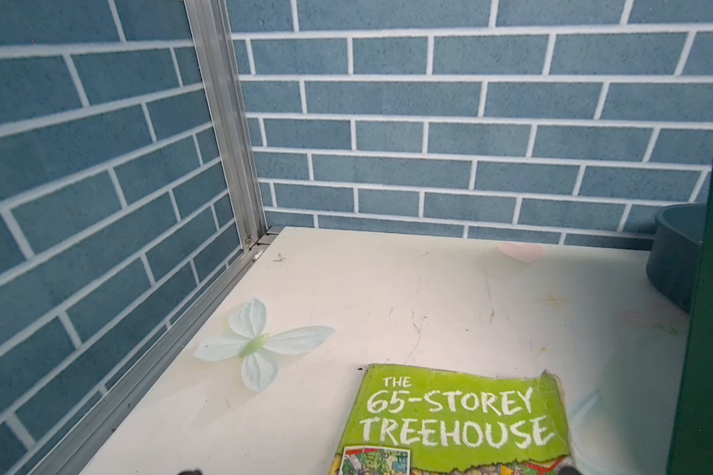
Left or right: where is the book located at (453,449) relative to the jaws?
right
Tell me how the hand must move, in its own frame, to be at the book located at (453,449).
right: 4.4cm, down: 9.0cm and forward: 7.8cm
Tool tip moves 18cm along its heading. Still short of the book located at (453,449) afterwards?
no
